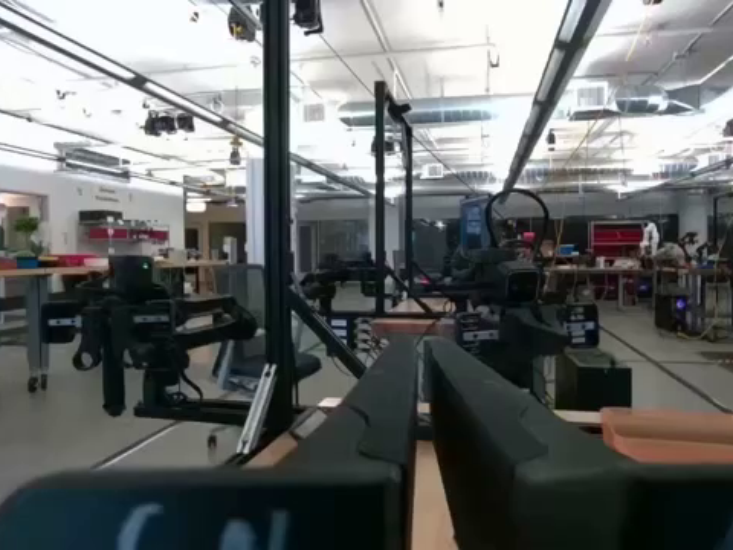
The estimated depth of pixel column 51, row 388 from the camera is 13.2ft.
The distance from pixel column 724, row 301 to pixel column 165, row 457 is 19.4ft.
Checking pixel column 724, row 301 against pixel column 165, row 457, the one with less depth is pixel column 165, row 457.
The distance from the camera to pixel column 663, row 144 comes out to 17.9ft.
The camera sees pixel column 655, row 55 at a depth of 14.8ft.
Pixel column 649, row 347 and pixel column 655, row 55 sit about 9.3ft from each other.
The depth of pixel column 649, row 347 is 16.3ft.
